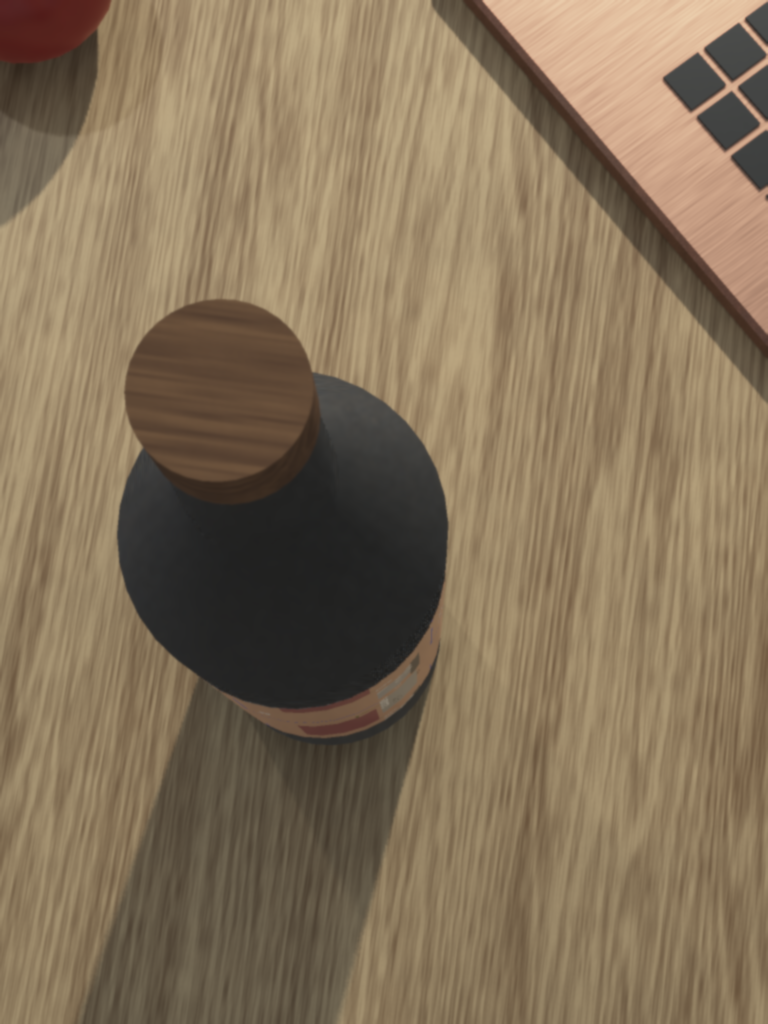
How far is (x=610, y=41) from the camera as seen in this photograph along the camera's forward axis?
0.57 m

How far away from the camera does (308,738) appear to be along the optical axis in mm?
509

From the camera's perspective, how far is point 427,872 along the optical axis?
52.9 cm

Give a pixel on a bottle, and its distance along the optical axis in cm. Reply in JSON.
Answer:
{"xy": [280, 527], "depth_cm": 29.1}

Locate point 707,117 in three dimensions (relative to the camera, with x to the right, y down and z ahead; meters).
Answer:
(0.115, -0.141, 0.567)

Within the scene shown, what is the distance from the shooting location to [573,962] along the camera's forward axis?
0.52 m

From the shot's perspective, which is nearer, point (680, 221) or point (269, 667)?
point (269, 667)

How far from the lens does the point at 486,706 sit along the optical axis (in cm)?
54.0

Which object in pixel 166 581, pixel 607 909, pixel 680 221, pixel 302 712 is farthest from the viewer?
pixel 680 221

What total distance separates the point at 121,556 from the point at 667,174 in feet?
0.95

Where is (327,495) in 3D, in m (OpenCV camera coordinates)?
(-0.011, -0.003, 0.300)

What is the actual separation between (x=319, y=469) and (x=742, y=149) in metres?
0.34

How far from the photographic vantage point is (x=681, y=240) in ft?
1.84

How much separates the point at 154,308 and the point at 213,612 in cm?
26.1

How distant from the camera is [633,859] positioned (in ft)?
1.73

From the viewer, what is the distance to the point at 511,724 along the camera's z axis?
21.19 inches

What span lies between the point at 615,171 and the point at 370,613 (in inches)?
11.13

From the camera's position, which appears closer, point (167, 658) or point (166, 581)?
point (166, 581)
